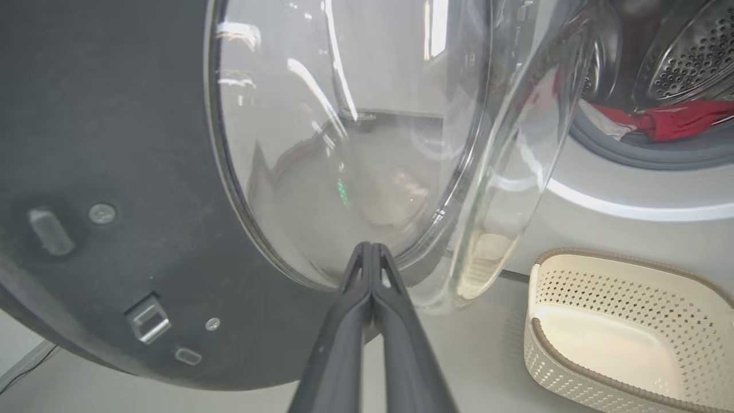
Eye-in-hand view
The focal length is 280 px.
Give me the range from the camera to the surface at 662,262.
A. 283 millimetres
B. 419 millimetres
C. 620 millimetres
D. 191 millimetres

B. 419 millimetres

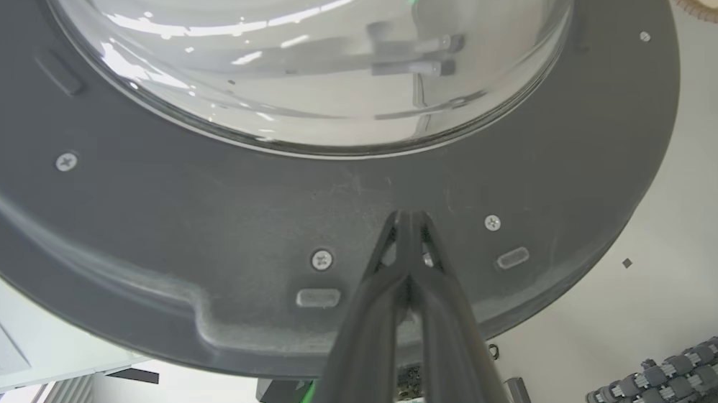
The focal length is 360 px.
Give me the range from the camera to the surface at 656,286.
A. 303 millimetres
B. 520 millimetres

B. 520 millimetres

